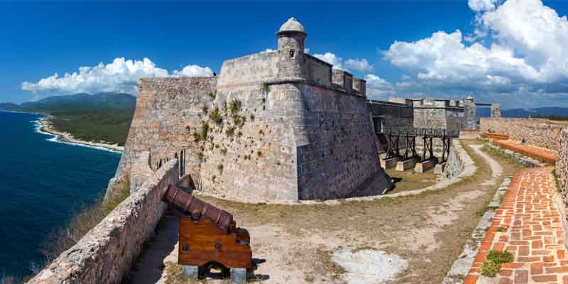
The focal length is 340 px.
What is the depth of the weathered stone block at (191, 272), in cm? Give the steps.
Endpoints: (181, 271), (199, 271)
Real size ≈ 26.6 cm
Apparent size = 199 − 181 = 18 px
Depth = focal length × real size / apparent size = 340 × 26.6 / 18 = 502.4 cm
